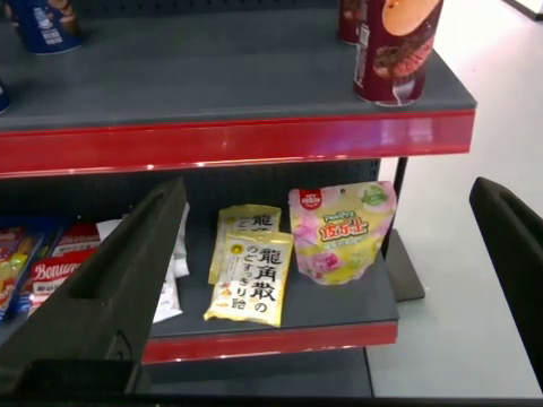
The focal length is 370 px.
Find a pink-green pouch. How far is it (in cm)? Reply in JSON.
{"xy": [341, 231], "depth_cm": 61.3}
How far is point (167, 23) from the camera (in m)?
0.520
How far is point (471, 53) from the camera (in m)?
2.360
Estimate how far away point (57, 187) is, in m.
0.759
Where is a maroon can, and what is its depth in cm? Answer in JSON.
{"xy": [396, 45], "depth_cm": 29.5}
